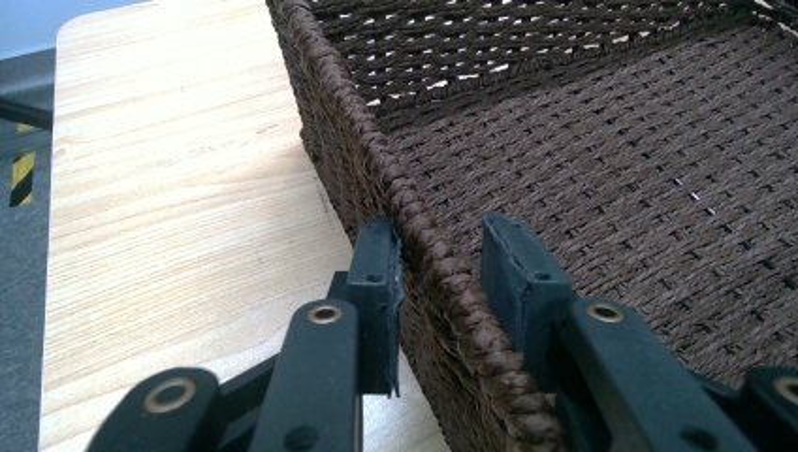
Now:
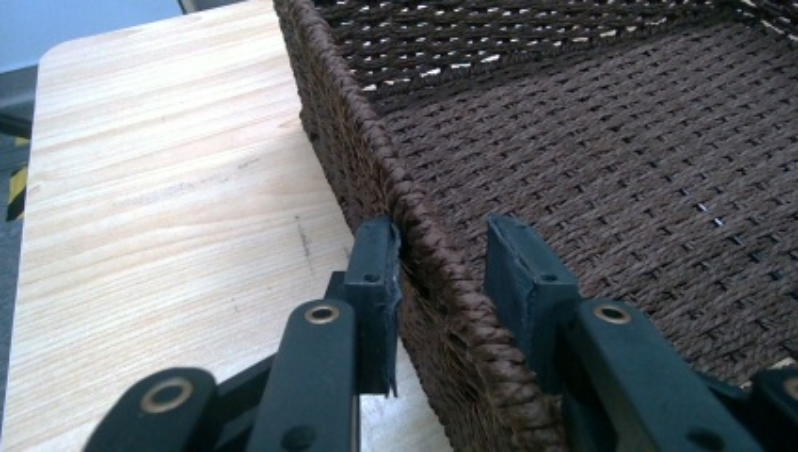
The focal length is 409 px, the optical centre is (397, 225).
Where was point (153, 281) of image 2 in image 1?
[178, 236]
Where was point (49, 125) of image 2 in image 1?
[71, 93]
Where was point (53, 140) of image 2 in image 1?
[75, 106]
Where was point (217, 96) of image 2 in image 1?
[233, 67]
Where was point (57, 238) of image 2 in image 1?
[84, 196]
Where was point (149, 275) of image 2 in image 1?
[175, 230]
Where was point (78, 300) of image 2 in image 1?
[107, 252]
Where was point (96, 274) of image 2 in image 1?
[124, 229]
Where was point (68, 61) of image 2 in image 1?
[86, 33]
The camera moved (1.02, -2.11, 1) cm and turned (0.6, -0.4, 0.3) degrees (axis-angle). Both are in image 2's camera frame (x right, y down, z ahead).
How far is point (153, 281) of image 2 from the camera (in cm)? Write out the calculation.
Same point in image 1: (178, 236)
Lens distortion: small
Corrected for the turn = (178, 236) rotated by (-0.6, 0.4, -0.3) degrees = (182, 241)
Disparity in y = 241 - 281 = -40 px
Pixels from centre = 241 - 225 = 16 px
Depth = (focal length × move down - pixels from centre × move ahead) / disparity = (409 × (-2.11) - 16 × 1) / (-40) = (-862.99 - 16) / (-40) = -878.99 / (-40) = 22.0 cm
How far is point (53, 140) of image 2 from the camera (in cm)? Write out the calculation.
Same point in image 1: (75, 106)
Lens distortion: small
Corrected for the turn = (75, 106) rotated by (-0.6, 0.4, -0.3) degrees = (80, 113)
Disparity in x = 80 - 53 = 27 px
Pixels from centre = 80 - 397 = -317 px
Depth = (focal length × move right - pixels from centre × move ahead) / disparity = (409 × 1.02 - (-317) × 1) / 27 = (417.18 - (-317)) / 27 = 734.18 / 27 = 27.2 cm
